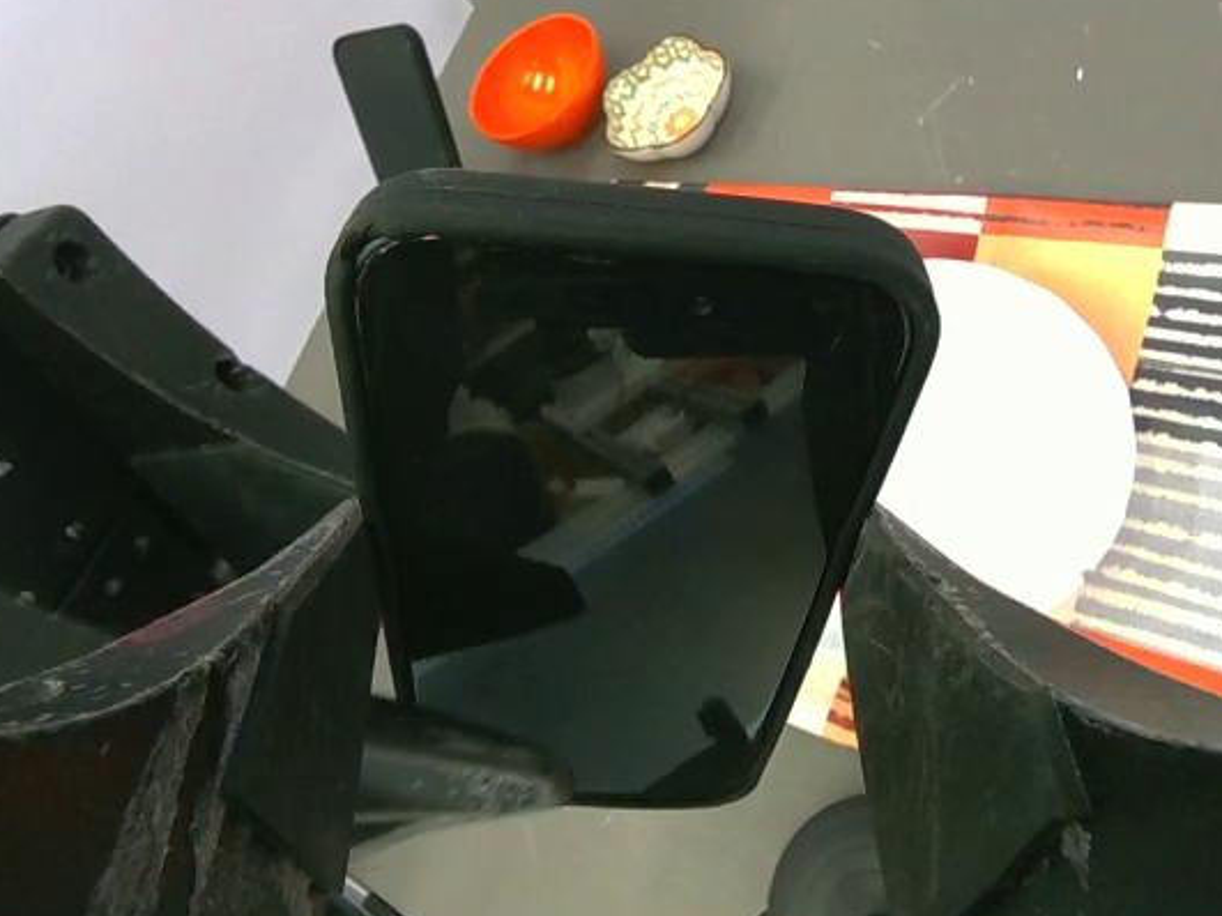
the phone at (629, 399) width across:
3 inches
